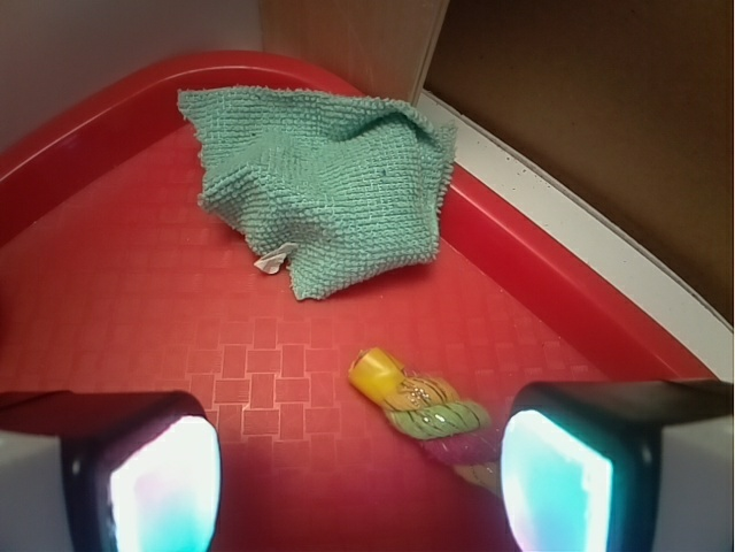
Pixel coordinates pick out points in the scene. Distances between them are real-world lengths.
Query: Let me check the distance from point (x=211, y=385) to point (x=248, y=496).
Result: 0.032 m
Query: Point (x=186, y=381) — depth?
Result: 0.109 m
Query: I want to know how far point (x=240, y=483) is from the camera.
Result: 0.099 m
Query: quick check: point (x=248, y=496) or point (x=541, y=373) closer to cam?
Result: point (x=248, y=496)
Query: What distance is there between point (x=541, y=373) and point (x=240, y=483)?
Result: 0.097 m
Query: Range to point (x=442, y=490)?
Result: 0.103 m
Query: How far off is point (x=248, y=506) from whoever took this picture?
Result: 0.097 m
